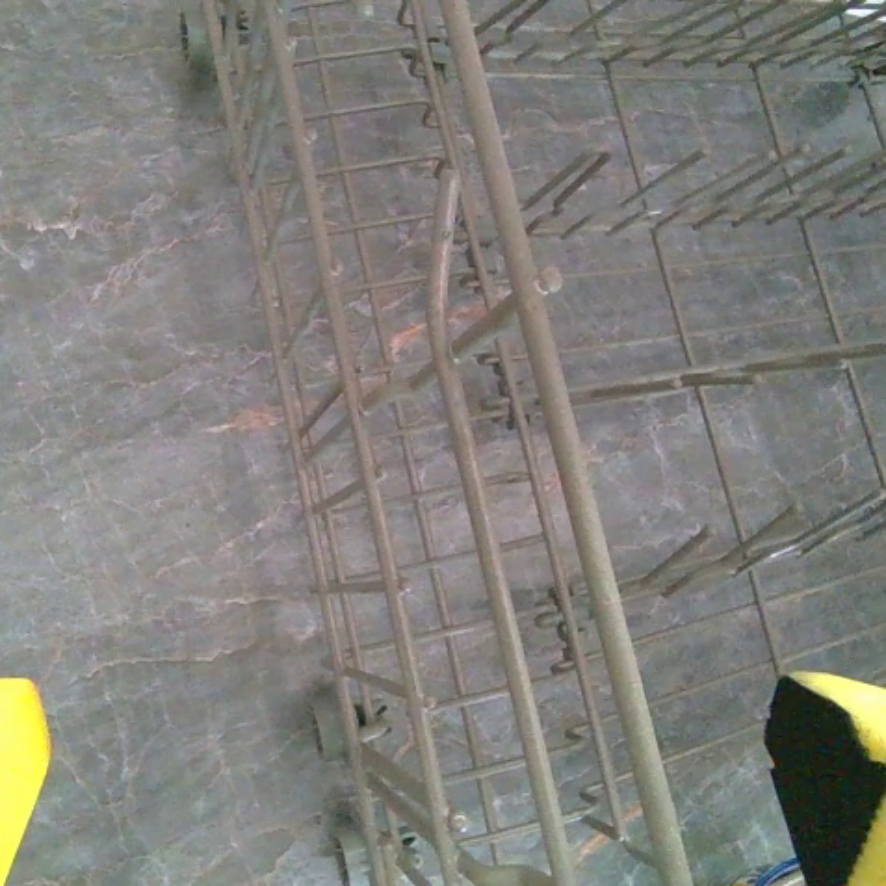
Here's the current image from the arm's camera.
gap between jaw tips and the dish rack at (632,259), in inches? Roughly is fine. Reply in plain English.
Measured at the fingertips, my distance to the dish rack is 16 inches.

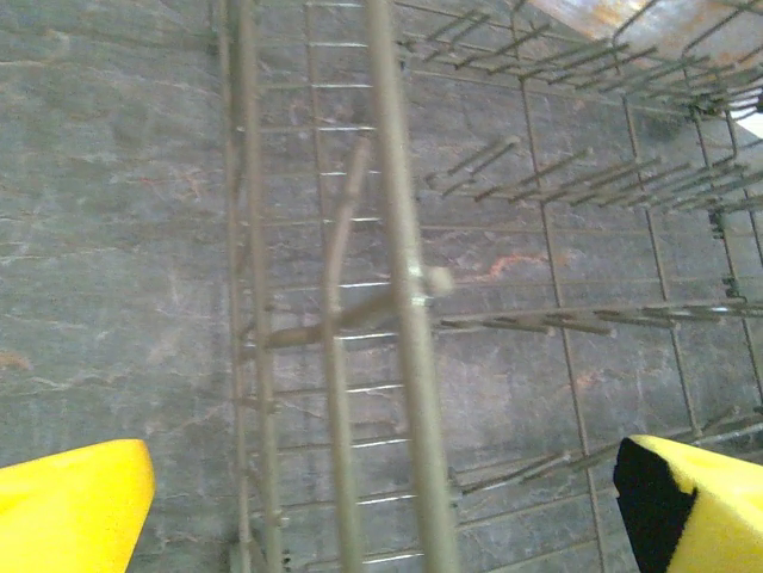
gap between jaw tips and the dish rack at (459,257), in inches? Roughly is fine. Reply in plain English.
Measured at the fingertips, my distance to the dish rack is 11 inches.

